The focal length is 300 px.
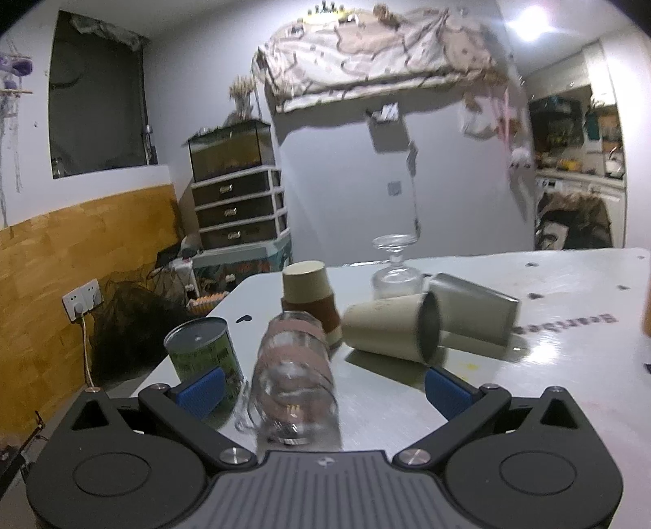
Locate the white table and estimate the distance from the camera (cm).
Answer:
(549, 346), 29.6 cm

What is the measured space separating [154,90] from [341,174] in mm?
1067

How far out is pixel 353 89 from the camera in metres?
0.98

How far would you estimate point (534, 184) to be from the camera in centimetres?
102.5

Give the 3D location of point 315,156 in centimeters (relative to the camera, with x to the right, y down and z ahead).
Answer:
(-3.9, -57.6, 114.9)

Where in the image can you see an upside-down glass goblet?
[395, 271]

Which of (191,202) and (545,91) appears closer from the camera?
(191,202)

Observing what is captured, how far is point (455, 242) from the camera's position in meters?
1.20

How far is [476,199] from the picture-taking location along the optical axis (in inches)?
43.68

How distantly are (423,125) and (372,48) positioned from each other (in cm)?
39.1

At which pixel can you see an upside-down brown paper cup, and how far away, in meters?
[309, 297], 0.365 meters

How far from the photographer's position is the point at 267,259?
1044 mm

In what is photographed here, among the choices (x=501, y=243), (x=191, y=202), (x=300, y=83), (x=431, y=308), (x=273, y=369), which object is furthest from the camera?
(x=191, y=202)

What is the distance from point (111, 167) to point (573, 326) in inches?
58.20

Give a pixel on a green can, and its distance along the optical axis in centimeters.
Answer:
(199, 354), 27.3 centimeters

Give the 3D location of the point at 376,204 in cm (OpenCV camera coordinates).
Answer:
(21.2, -38.3, 119.4)

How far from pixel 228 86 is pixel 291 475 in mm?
1450

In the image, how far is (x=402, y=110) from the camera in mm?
1014

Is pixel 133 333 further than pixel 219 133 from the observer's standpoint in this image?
No

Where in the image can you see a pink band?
(294,374)

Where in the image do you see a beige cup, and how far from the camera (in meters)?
[393,334], 0.305 meters

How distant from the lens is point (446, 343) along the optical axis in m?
0.35

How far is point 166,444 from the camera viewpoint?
2.31 inches
